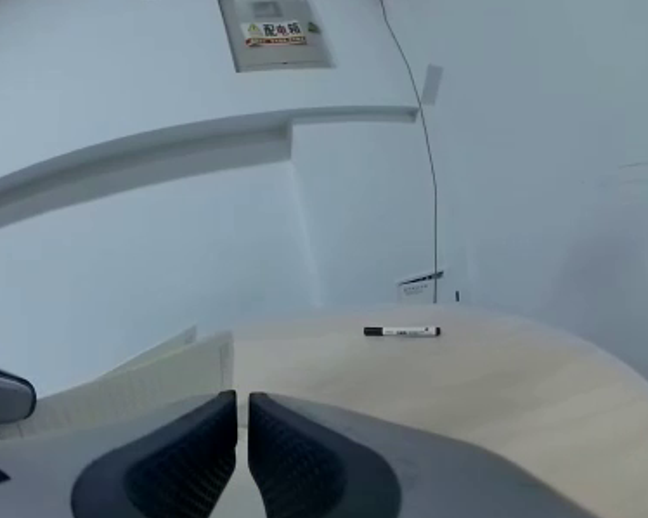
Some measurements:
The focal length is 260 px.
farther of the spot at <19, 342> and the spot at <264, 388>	the spot at <19, 342>
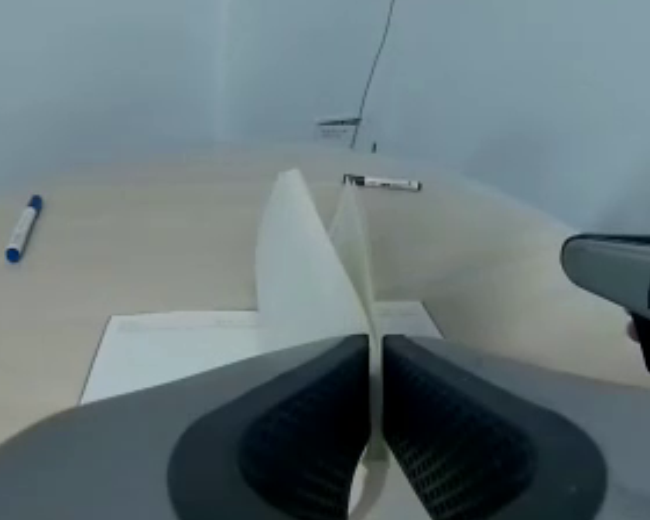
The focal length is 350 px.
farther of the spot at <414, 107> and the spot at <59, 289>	the spot at <414, 107>
